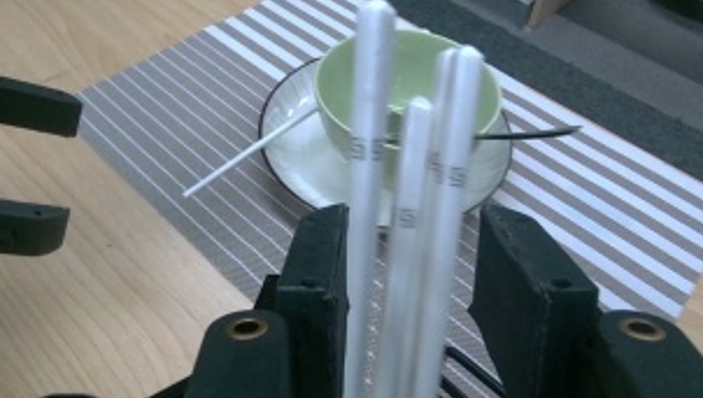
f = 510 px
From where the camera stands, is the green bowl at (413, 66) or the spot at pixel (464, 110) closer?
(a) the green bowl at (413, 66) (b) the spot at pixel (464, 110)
(b) the spot at pixel (464, 110)
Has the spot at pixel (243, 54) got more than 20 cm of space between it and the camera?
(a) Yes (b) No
(a) Yes
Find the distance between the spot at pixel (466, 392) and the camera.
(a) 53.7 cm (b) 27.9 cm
(b) 27.9 cm
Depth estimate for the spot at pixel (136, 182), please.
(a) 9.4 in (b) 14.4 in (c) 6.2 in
(b) 14.4 in
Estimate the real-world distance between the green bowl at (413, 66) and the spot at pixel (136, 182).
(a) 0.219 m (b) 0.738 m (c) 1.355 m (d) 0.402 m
(a) 0.219 m
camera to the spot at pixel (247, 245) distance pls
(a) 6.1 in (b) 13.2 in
(b) 13.2 in
